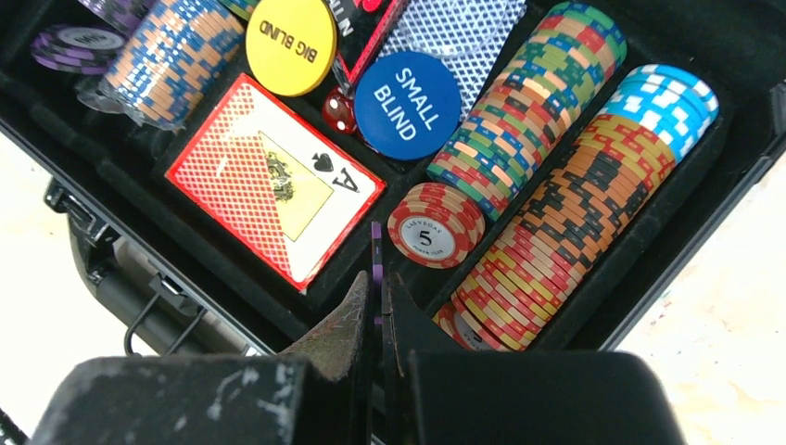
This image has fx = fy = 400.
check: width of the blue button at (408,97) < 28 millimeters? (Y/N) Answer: N
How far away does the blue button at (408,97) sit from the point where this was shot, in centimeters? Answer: 18.1 centimeters
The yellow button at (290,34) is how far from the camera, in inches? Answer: 7.2 inches
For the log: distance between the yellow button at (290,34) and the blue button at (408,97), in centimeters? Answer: 6.1 centimeters
